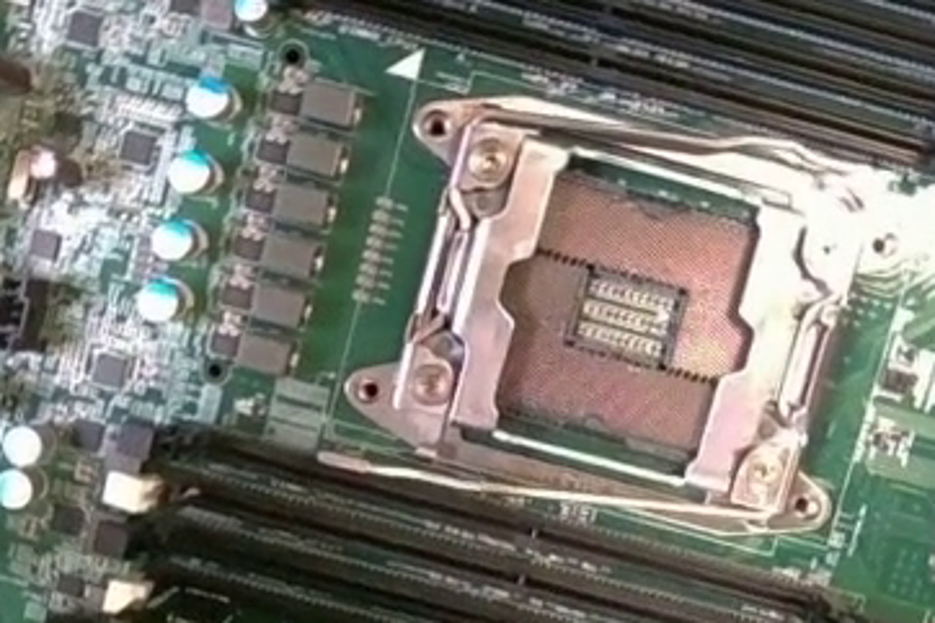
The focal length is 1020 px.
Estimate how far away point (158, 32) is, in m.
0.207
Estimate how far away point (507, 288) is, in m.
0.206
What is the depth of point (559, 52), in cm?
20.1
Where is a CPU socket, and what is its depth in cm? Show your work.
Pixel: (631, 298)
Edge pixels: (427, 270), (831, 348)
Apparent span = sqrt((831 - 427)**2 + (348 - 270)**2) = 411 px
Physical span ~ 8.2 cm
Distance = focal length * physical span / apparent span = 1020 * 8.2 / 411 = 20.4 cm
